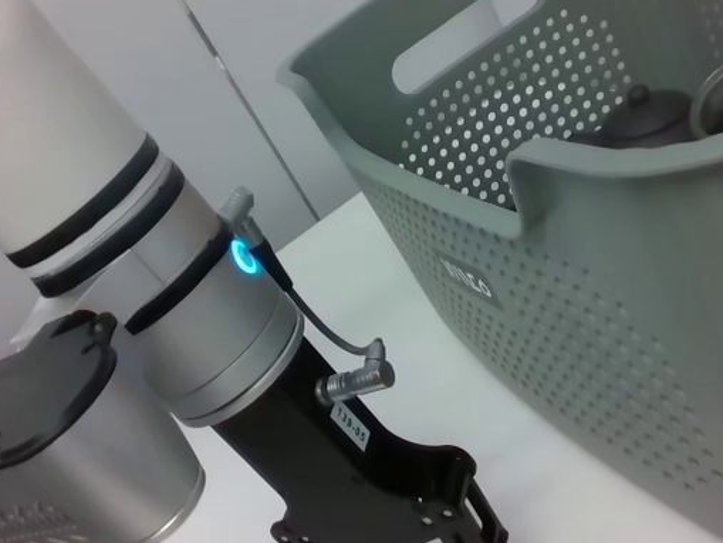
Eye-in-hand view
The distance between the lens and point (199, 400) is 278 mm.
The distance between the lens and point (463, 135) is 560 mm.
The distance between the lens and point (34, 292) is 839 mm.
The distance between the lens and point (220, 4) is 780 mm.
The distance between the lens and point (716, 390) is 259 mm.
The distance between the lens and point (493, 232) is 297 mm.
